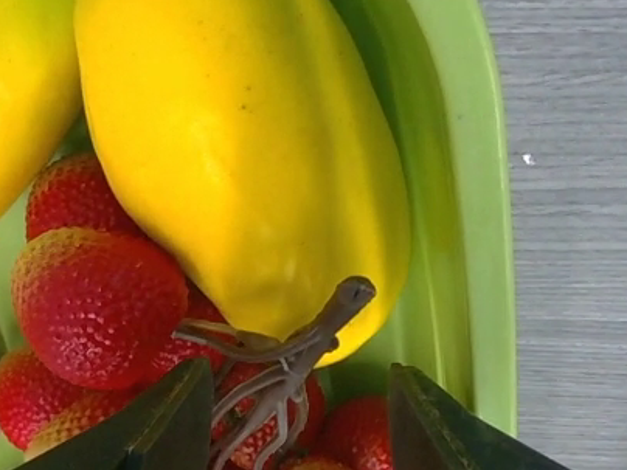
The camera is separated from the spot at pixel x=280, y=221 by 13.8 centimeters.
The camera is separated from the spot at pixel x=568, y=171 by 18.9 centimeters.
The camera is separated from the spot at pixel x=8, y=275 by 21.9 centimeters.
